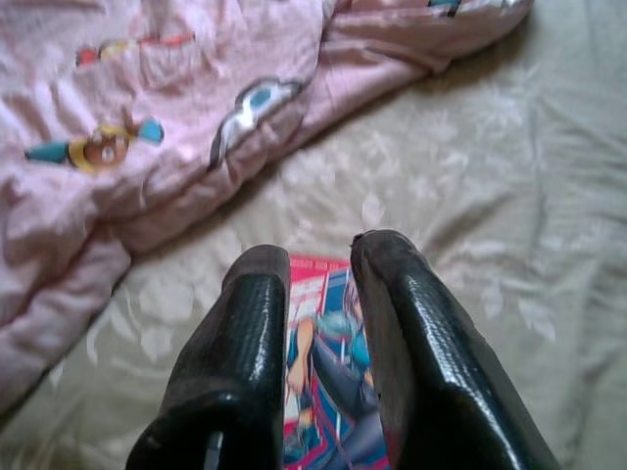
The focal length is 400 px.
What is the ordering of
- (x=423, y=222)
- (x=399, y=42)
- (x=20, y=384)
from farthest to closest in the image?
(x=399, y=42), (x=423, y=222), (x=20, y=384)

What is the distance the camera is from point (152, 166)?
0.31m

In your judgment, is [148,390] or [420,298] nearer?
[420,298]

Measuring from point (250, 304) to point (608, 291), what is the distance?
1.210 ft

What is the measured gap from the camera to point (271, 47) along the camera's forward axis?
405mm

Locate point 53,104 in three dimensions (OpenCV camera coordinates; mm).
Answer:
(-255, -125, 379)

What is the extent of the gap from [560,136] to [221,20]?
430mm

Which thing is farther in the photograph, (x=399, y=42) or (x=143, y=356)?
(x=399, y=42)

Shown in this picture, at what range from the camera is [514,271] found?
336 millimetres

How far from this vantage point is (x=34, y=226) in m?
0.27

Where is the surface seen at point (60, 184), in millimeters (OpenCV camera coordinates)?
(-193, -36, 295)

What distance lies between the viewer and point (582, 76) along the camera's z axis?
487mm

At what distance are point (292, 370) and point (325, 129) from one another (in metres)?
0.26

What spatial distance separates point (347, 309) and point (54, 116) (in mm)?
331

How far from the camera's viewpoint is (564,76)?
1.599ft

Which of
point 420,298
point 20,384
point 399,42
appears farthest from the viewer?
point 399,42

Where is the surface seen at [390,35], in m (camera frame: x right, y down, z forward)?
(0.088, -0.229, 0.452)

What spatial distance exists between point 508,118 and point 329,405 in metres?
0.37

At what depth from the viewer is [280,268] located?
0.08 metres

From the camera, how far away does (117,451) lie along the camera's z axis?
262 mm

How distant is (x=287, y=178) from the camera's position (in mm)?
387

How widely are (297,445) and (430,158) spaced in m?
0.30

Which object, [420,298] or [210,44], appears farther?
[210,44]
